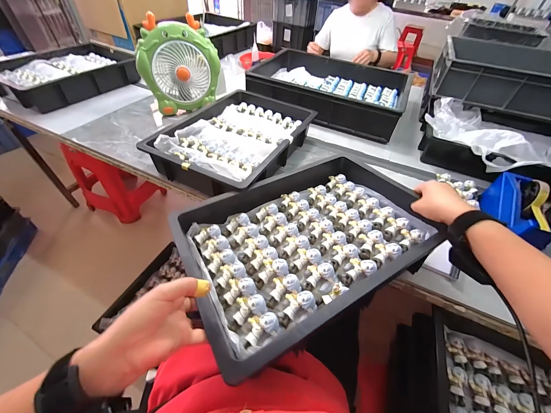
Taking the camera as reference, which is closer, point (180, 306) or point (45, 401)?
point (45, 401)

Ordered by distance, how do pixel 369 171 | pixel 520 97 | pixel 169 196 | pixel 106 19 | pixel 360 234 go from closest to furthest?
pixel 360 234, pixel 369 171, pixel 520 97, pixel 106 19, pixel 169 196

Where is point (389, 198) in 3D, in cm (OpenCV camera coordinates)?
(24.8, -1.7, 51.1)

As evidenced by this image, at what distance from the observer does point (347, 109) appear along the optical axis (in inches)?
31.85

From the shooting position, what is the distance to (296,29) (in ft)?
7.845

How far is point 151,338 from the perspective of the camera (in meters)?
0.229

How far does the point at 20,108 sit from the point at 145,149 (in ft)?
2.652

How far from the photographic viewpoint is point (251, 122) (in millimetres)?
756

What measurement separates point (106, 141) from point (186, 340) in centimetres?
74.6

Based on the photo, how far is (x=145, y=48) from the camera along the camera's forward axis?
0.718 metres

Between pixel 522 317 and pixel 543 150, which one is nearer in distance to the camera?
pixel 522 317

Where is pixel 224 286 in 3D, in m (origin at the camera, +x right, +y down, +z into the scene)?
(-0.082, 0.129, 0.377)

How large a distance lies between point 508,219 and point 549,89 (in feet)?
1.494

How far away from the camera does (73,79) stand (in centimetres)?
88.9

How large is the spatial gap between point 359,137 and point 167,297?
80.4 cm

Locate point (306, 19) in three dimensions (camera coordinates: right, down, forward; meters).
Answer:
(0.307, -1.820, 2.288)

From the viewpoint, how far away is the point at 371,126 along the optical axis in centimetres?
81.1

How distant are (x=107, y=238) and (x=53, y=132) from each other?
131.0 centimetres

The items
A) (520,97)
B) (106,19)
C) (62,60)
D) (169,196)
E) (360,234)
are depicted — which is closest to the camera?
(360,234)

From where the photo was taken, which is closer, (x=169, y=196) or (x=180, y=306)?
(x=180, y=306)

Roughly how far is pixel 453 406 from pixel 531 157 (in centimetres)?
63.0

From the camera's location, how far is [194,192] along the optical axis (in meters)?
0.622

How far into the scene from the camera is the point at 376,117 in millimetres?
794
